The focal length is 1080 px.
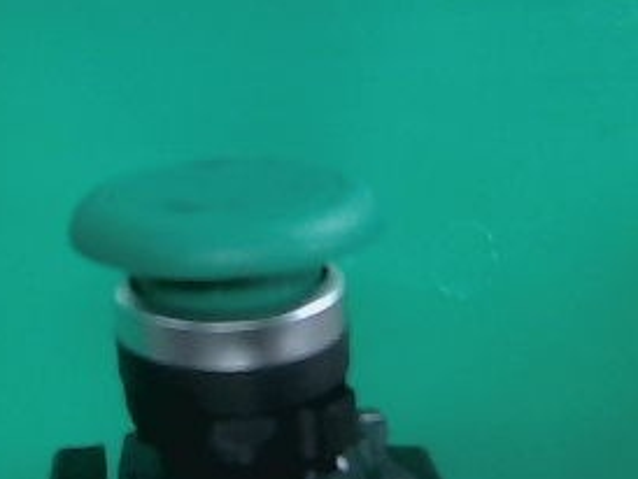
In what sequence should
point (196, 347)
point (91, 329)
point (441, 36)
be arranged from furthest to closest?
1. point (441, 36)
2. point (91, 329)
3. point (196, 347)

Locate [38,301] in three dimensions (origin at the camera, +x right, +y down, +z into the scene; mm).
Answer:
(-53, 12, 202)

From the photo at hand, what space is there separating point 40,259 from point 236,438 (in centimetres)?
7.9

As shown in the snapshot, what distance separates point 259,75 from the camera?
21.2cm

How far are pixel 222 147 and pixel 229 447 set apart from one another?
8.7cm

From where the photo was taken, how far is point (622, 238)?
25.7 centimetres

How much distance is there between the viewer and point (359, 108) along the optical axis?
0.223 meters

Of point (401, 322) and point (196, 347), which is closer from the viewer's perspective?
point (196, 347)

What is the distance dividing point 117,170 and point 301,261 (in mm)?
72

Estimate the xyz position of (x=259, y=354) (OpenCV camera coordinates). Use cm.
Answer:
(-0.7, 1.4, 13.5)

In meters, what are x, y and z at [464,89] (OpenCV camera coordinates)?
(0.031, -0.032, 0.233)

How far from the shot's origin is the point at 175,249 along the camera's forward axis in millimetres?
139

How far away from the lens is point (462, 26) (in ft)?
0.756

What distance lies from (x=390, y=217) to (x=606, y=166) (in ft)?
0.181

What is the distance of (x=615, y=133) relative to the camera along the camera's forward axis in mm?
252

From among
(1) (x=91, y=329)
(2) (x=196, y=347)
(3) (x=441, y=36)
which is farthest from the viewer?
(3) (x=441, y=36)

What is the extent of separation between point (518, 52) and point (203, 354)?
0.425 ft

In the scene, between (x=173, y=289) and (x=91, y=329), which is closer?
(x=173, y=289)

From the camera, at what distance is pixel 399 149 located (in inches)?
9.01

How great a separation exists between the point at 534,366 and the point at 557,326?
0.010m

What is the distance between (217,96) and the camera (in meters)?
0.209

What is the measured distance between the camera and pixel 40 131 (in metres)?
0.196
